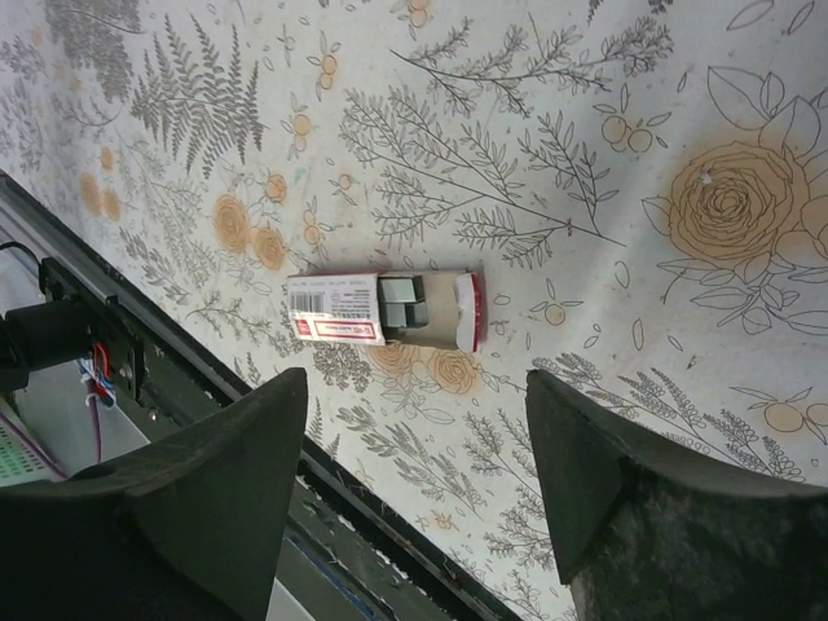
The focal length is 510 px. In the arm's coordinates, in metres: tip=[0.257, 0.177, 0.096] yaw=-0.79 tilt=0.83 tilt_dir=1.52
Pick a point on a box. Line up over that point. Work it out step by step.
Box: at (430, 309)
Spot straight below the gripper: (545, 307)
Offset right in the image: about -0.061 m
Offset up in the image: about -0.010 m
Image right, in the arm's axes = (cos(yaw), sin(yaw)) = (cos(-0.79), sin(-0.79)) = (0.704, -0.710)
Image up, in the arm's axes = (-sin(yaw), cos(yaw)) = (0.710, 0.704)
Move = offset right * image right + offset up * image up = -0.061 * (0.704, -0.710) + (-0.010) * (0.710, 0.704) = (-0.050, 0.036) m
Goal = tip + move = (0.257, 0.177) + (-0.050, 0.036) = (0.207, 0.213) m
Distance to move = sqrt((-0.050)^2 + 0.036^2) = 0.062 m
Lined up to begin with (within 0.02 m)? 0.062 >= 0.02, so no
